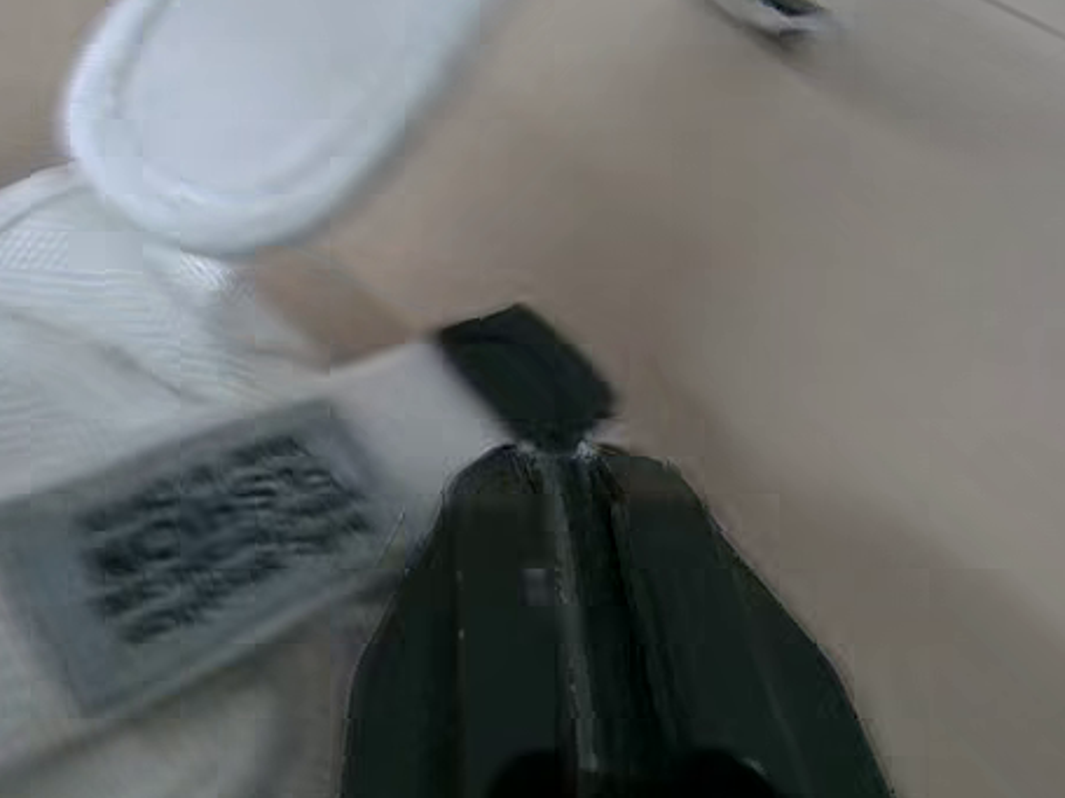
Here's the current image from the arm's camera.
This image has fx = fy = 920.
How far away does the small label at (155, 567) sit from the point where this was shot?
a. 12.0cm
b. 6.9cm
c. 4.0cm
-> b.
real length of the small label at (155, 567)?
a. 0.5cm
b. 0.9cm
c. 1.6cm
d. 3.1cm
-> d.
